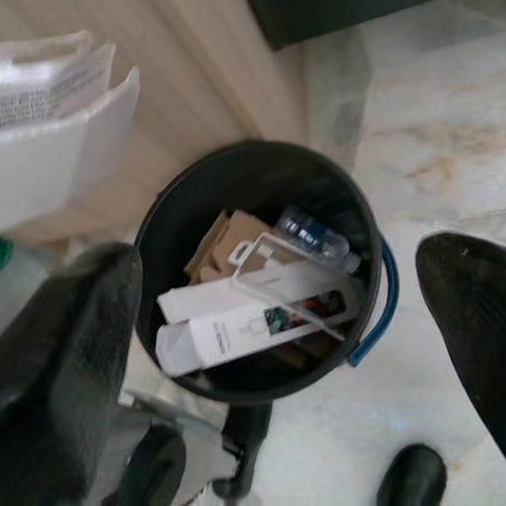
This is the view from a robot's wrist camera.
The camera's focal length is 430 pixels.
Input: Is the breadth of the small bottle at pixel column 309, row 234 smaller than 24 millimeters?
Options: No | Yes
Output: No
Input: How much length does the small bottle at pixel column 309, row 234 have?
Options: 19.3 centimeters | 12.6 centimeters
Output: 12.6 centimeters
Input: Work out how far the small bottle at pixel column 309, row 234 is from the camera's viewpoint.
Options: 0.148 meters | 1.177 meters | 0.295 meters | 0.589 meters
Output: 0.589 meters
